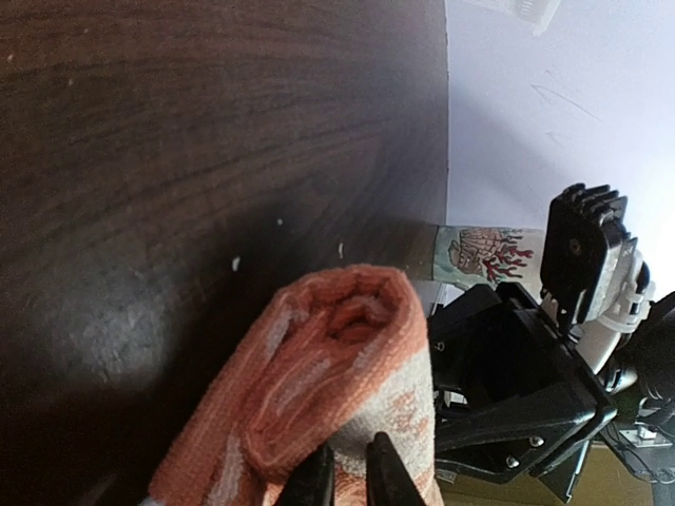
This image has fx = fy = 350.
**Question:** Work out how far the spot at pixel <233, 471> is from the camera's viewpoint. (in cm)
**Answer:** ~6.6cm

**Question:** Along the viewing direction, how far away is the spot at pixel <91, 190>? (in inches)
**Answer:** ~1.8in

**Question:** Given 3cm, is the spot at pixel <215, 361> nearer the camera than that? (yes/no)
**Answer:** no

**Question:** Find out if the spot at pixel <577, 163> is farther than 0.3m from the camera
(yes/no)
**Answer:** yes

